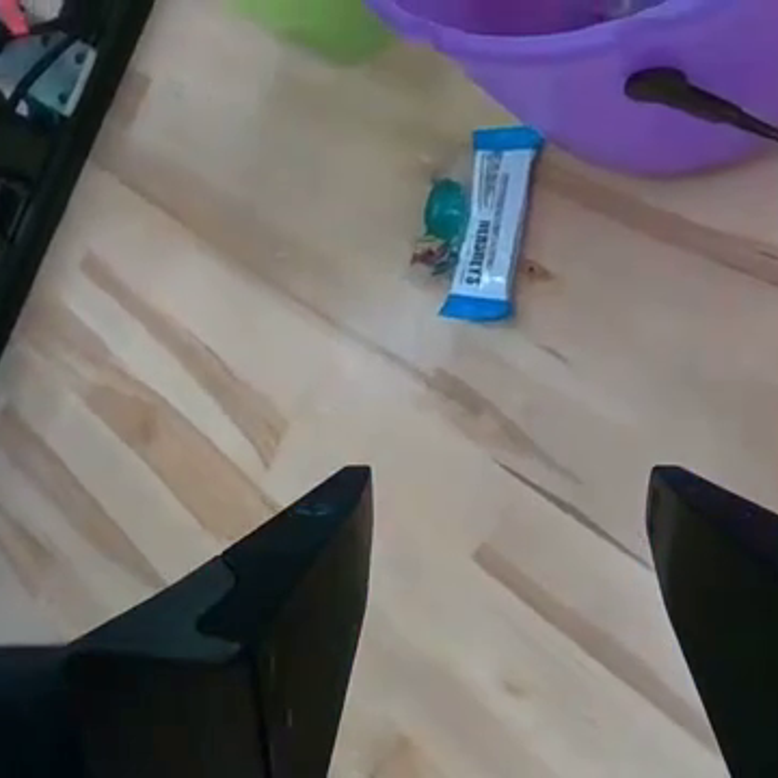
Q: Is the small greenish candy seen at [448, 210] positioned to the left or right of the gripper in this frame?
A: left
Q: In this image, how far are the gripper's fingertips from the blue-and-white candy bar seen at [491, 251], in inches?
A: 8.9 in
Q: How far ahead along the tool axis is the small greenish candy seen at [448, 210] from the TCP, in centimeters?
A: 25.2 cm
